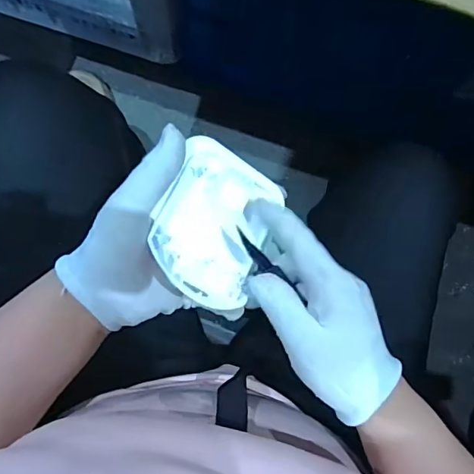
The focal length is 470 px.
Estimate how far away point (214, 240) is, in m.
0.296
